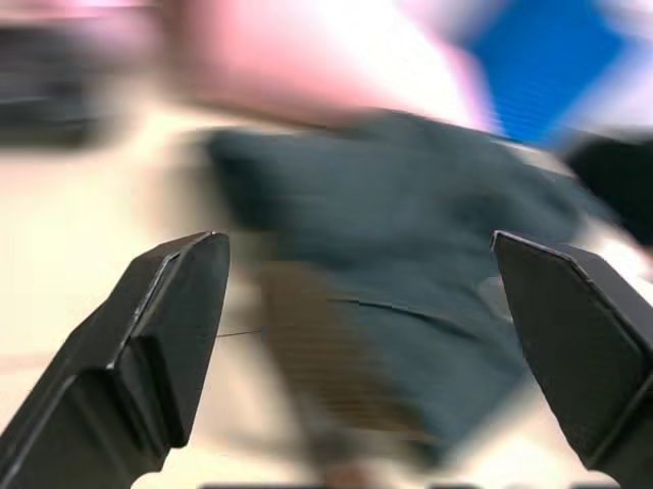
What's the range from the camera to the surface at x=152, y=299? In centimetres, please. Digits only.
6.3
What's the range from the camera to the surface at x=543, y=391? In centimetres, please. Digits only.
8.0
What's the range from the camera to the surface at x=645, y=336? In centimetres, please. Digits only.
5.7
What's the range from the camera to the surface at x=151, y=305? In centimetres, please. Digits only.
6.2
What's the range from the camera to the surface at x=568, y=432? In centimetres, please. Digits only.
7.1
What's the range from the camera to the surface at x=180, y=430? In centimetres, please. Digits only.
6.9
